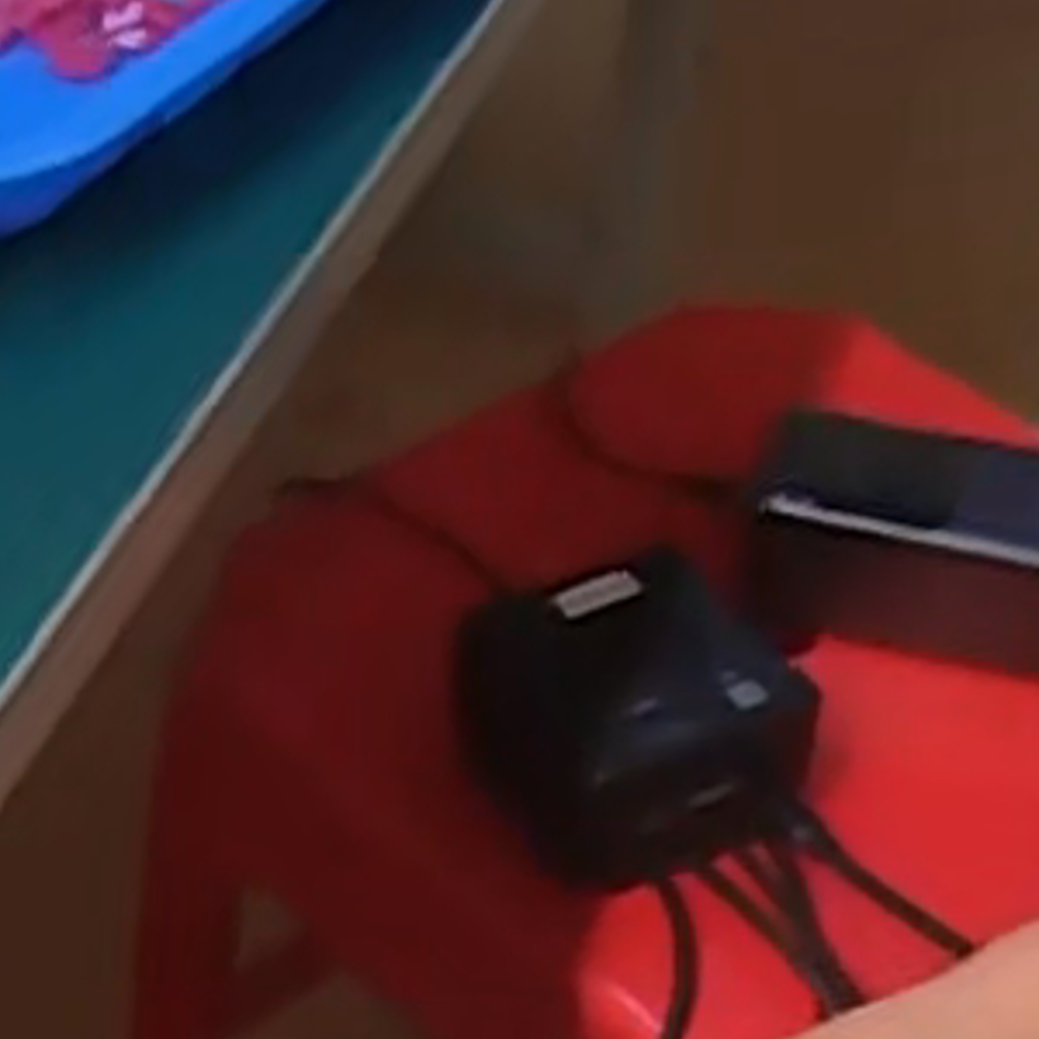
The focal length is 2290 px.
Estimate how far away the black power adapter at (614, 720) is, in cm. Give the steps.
Opposite edges: (490, 800), (807, 676)
True span ≈ 9.8 cm
Apparent span = √((807 - 490)² + (800 - 676)²) = 340 px
Distance = focal length × true span / apparent span = 2290 × 9.8 / 340 = 66.0 cm
